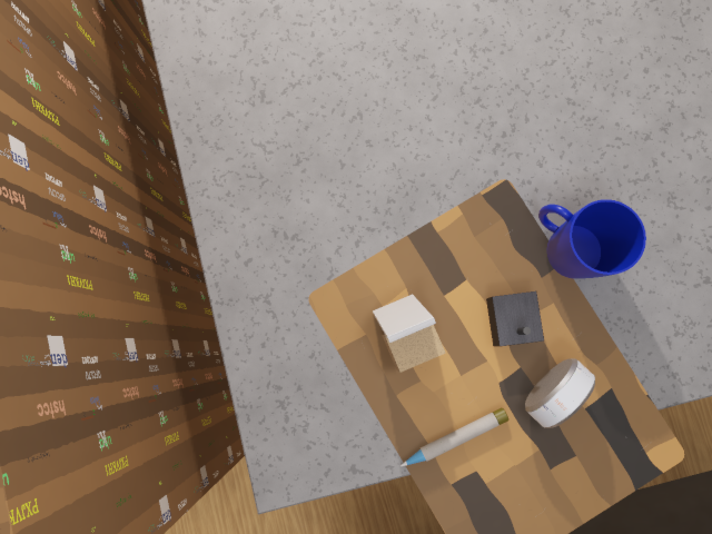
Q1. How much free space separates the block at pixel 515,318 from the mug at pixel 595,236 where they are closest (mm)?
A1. 42 mm

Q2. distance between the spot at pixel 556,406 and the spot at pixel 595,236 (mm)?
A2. 234 mm

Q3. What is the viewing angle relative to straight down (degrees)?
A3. 7°

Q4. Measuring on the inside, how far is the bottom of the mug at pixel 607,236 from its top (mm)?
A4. 109 mm

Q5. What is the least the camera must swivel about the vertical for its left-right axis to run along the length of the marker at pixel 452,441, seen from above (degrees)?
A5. 26°

